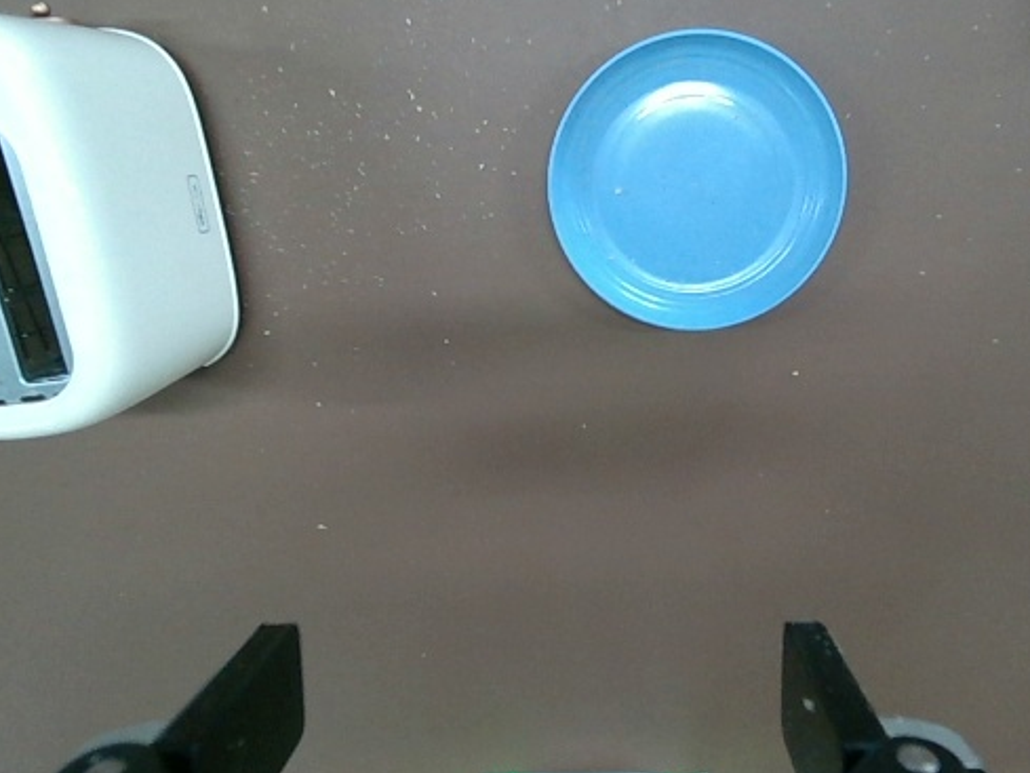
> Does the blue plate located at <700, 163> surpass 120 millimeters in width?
yes
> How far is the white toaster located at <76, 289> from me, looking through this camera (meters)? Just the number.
0.418
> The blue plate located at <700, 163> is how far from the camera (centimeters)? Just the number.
55.4
